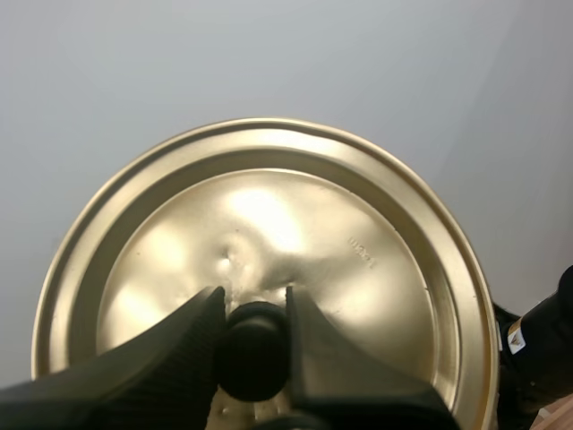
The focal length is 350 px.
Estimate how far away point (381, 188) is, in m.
0.136
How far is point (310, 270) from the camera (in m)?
0.139
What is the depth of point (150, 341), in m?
0.082
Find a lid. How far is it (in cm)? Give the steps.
Location: (255, 208)
Endpoints: (67, 236), (486, 287)
Span in pixels = √((486 − 67)² + (287 − 236)²) = 422 px
Physical span ≈ 16.0 cm
Depth = focal length × physical span / span in pixels = 350 × 16.0 / 422 = 13.3 cm
